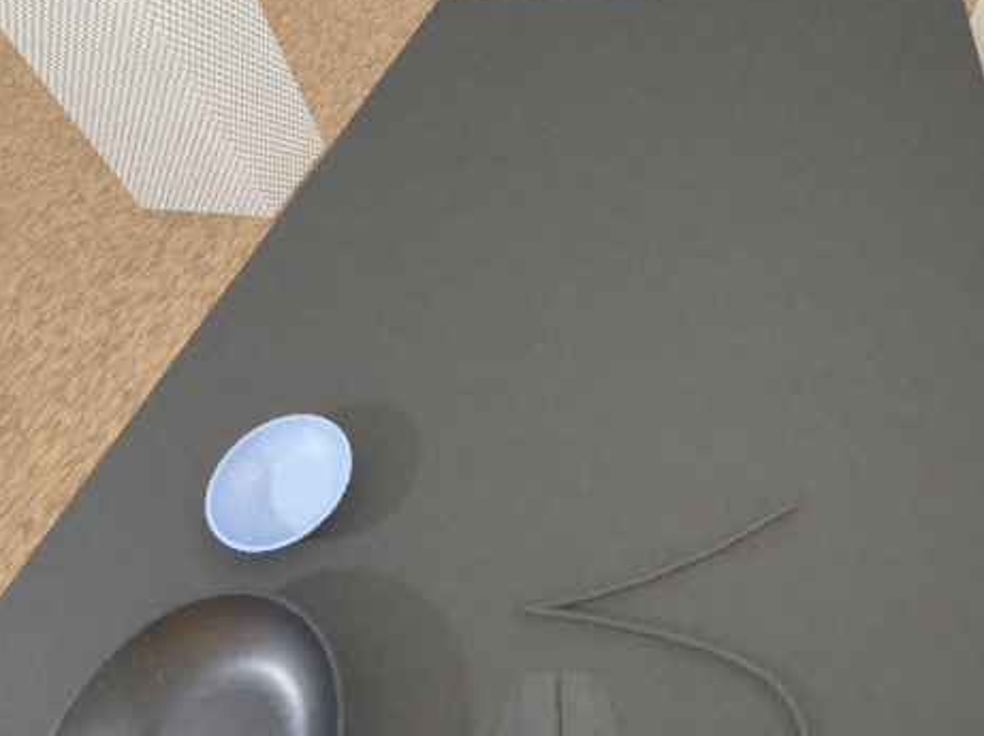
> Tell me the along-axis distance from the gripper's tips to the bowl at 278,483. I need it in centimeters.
29.0cm
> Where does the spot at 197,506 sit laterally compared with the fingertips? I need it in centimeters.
23.9cm to the left
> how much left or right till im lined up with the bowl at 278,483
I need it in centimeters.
18.3cm to the left
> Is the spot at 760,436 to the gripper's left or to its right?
right
